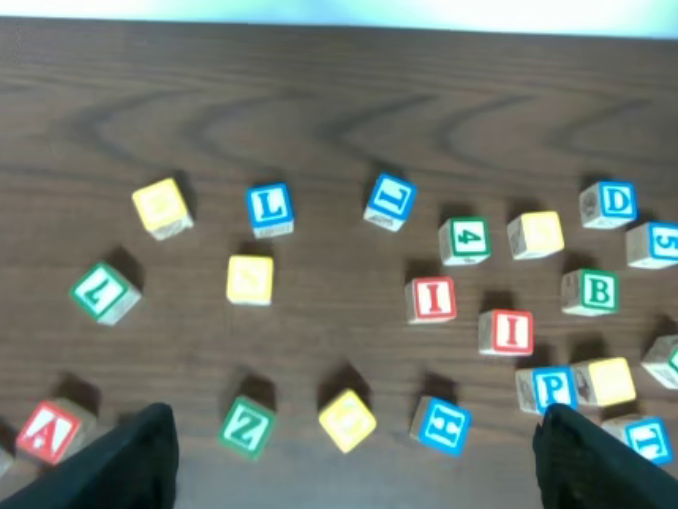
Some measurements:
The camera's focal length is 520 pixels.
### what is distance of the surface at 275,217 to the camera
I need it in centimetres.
around 37.3 cm

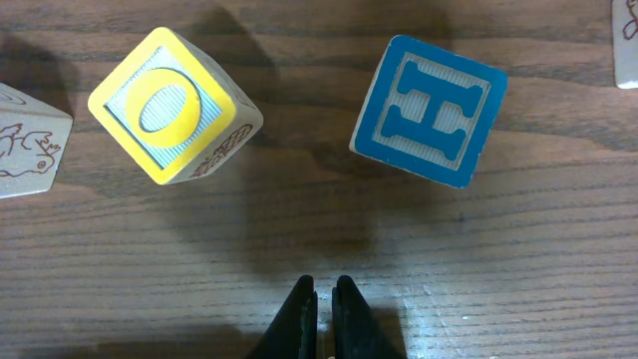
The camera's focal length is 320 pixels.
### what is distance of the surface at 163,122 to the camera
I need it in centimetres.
around 8.2 cm

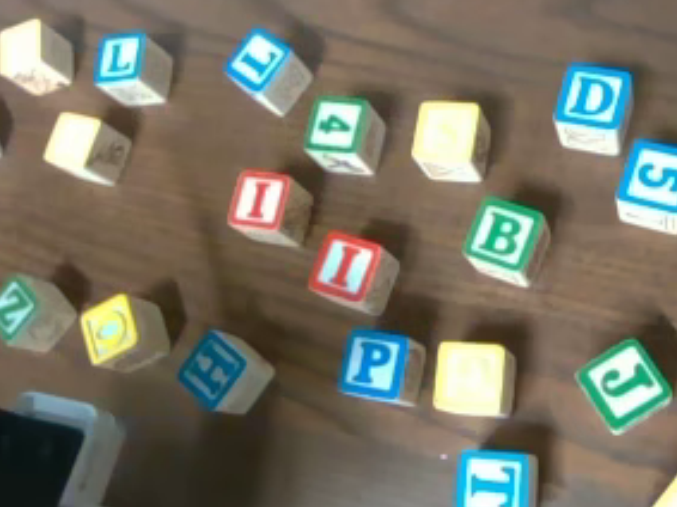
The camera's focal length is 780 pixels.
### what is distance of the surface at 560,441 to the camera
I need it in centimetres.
around 34.3 cm

